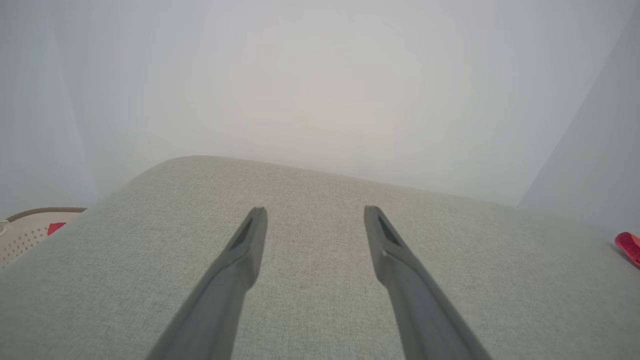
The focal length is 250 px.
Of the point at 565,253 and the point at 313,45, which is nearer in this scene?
the point at 565,253

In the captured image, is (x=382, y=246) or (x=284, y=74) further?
(x=284, y=74)

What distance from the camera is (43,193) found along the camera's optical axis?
24.12 inches

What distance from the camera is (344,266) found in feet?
0.896

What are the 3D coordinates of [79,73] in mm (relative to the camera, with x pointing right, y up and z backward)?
(-628, 263, -615)

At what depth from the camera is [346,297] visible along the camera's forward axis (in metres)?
0.242

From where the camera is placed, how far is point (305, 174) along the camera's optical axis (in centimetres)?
46.1

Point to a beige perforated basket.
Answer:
(27, 235)

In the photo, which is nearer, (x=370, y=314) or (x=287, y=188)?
(x=370, y=314)

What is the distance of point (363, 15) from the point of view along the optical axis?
0.556 meters

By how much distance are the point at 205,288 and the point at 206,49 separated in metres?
0.667

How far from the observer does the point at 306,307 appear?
229 millimetres

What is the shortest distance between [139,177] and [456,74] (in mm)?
729

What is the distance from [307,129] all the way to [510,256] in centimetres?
51.6

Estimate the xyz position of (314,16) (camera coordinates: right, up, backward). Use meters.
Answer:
(-0.010, 0.361, -0.559)

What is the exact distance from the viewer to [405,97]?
0.637 metres

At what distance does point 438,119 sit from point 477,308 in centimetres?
53.3

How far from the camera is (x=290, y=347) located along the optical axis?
0.656ft
